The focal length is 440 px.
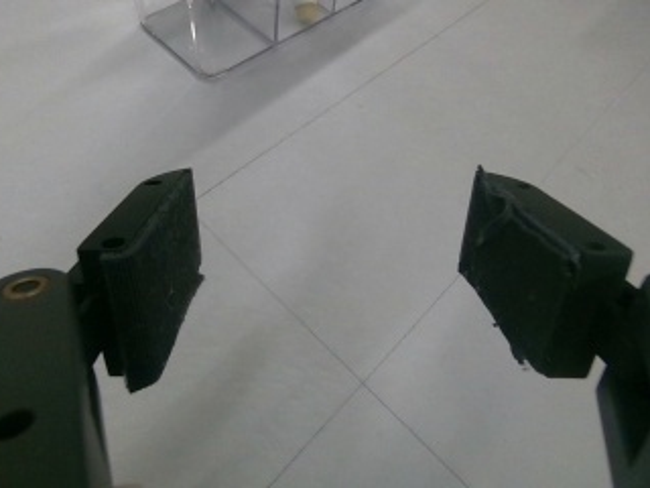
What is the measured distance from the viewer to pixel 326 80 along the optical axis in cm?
21.4

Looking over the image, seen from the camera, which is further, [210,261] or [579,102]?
[579,102]

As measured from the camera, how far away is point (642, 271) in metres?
0.183

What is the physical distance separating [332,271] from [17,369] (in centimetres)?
11.5

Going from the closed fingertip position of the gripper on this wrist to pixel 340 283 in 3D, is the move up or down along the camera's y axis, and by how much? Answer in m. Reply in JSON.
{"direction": "down", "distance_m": 0.019}

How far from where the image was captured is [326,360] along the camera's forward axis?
0.146 meters

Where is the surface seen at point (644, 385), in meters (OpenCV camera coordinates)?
(0.048, 0.021, 0.069)

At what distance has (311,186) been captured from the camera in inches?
7.13

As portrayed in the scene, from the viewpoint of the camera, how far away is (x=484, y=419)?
144 millimetres

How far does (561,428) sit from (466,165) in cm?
10.9

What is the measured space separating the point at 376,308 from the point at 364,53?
5.46 inches

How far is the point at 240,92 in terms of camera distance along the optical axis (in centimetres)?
20.2

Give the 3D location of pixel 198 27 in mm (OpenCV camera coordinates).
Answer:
(-65, -110, 219)

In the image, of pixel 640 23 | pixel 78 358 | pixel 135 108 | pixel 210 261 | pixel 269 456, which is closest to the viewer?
pixel 78 358

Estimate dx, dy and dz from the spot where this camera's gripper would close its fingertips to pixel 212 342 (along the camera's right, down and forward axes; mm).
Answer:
(-37, 37, 36)

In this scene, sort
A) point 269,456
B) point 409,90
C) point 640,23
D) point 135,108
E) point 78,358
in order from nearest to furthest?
point 78,358 → point 269,456 → point 135,108 → point 409,90 → point 640,23

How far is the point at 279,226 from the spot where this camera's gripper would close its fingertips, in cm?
6.4

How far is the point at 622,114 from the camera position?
0.230m

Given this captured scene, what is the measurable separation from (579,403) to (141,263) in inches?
5.86

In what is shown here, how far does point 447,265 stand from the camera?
0.562 ft

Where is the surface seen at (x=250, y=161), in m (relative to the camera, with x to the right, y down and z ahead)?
(-0.031, -0.034, 0.183)

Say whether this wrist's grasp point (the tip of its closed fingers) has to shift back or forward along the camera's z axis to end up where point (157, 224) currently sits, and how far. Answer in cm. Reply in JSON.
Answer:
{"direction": "back", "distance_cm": 2.3}

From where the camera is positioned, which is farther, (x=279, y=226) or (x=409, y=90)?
(x=409, y=90)

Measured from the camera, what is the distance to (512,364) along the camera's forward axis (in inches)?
6.12

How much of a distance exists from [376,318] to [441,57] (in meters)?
0.152

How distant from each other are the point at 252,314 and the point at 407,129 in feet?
0.370

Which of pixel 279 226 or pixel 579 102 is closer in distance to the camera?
pixel 279 226
